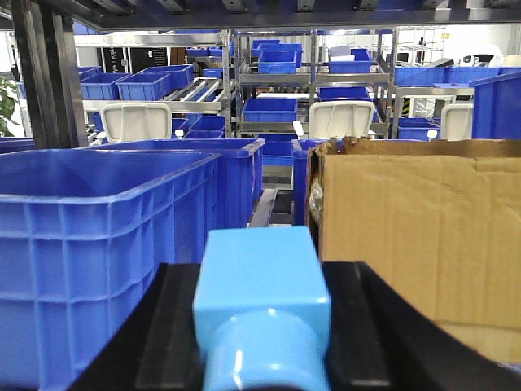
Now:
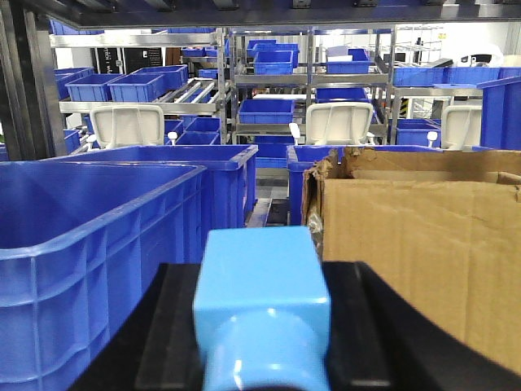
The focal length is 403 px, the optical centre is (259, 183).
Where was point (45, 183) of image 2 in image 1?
[78, 169]
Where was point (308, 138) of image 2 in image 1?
[311, 136]
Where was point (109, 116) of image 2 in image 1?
[118, 113]
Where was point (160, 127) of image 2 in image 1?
[168, 125]
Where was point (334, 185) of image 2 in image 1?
[332, 159]
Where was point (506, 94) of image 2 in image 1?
[494, 92]
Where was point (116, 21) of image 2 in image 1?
[134, 23]
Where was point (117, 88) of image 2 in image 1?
[125, 87]
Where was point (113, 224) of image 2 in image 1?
[157, 189]
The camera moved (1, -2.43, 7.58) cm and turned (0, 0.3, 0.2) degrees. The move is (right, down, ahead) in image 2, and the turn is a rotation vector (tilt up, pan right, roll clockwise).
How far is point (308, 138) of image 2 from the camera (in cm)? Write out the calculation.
Same point in image 1: (311, 136)
Lens distortion: small
Corrected for the turn = (311, 136) rotated by (0, -0.3, -0.2) degrees = (309, 136)
Parallax in y = 136 - 138 = -2 px, too small to triangulate
Depth ≈ 238.5 cm
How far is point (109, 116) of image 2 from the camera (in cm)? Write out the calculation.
Same point in image 1: (118, 113)
Lens distortion: small
Corrected for the turn = (118, 113) rotated by (0, -0.3, -0.2) degrees = (115, 113)
Parallax in x = 115 - 109 = 6 px, too small to triangulate
Depth ≈ 212.0 cm
